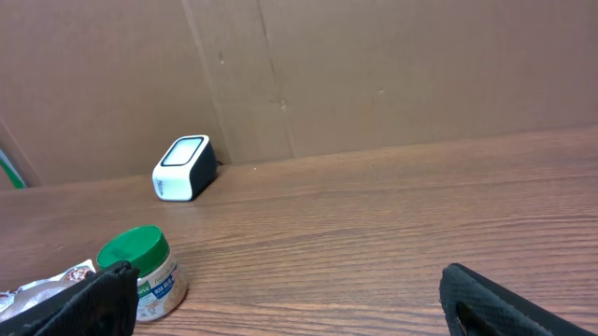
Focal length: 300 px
**Would you say pixel (226, 122) or pixel (191, 280) is farther from the camera? Return JSON.**
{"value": "pixel (226, 122)"}

**In this picture, how far from the camera is pixel (405, 65) in mm? Return JSON.**
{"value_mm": 541}

**Depth check: which is nearer the camera, pixel (305, 144) or pixel (448, 92)? Return JSON.**
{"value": "pixel (448, 92)"}

**Is the distance from the camera to pixel (505, 218) smaller than the distance from the camera to pixel (102, 213)? Return JSON.**
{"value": true}

